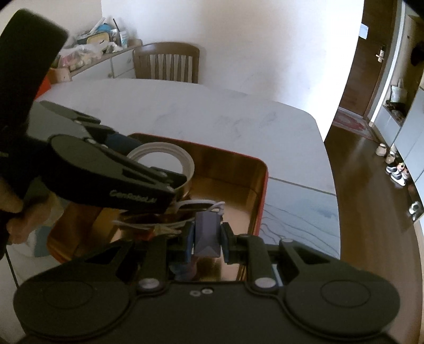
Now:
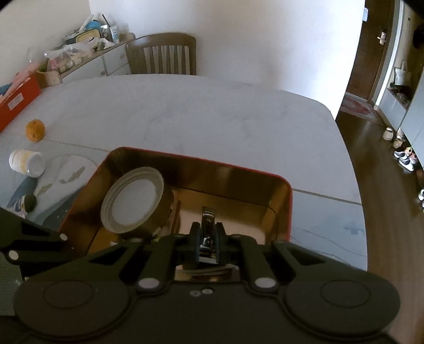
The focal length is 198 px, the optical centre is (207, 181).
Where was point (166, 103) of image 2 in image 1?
[170, 105]
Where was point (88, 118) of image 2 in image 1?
[99, 114]
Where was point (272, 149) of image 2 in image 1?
[258, 146]
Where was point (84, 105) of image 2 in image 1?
[94, 102]
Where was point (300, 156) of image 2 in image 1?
[282, 154]
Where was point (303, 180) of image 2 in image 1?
[283, 172]
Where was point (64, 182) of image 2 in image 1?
hidden
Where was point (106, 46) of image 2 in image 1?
[115, 50]
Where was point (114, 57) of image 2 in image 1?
[121, 61]
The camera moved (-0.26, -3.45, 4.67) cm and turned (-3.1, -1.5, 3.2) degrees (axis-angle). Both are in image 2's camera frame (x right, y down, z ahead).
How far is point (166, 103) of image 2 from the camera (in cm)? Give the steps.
In image 1: (170, 105)
Lens distortion: too large to triangulate
Estimated depth ≈ 36.1 cm
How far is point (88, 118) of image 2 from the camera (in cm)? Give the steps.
In image 1: (99, 114)
Lens distortion: too large to triangulate
Estimated depth ≈ 35.6 cm
